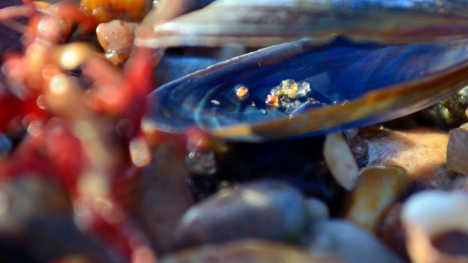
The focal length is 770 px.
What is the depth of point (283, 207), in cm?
6.8
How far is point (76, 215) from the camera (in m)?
0.062
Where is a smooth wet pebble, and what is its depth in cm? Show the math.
Position in the image: (246, 216)
Edges: (177, 229), (303, 206)
Apparent span = sqrt((303 - 177)^2 + (229 - 206)^2) = 128 px
Actual span ≈ 1.1 cm
Distance = focal length * actual span / apparent span = 770 * 1.1 / 128 = 6.6 cm
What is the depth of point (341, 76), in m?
0.089
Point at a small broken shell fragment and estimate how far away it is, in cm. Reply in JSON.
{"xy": [467, 232], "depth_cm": 6.5}
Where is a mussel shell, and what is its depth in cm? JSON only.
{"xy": [337, 13], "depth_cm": 7.5}
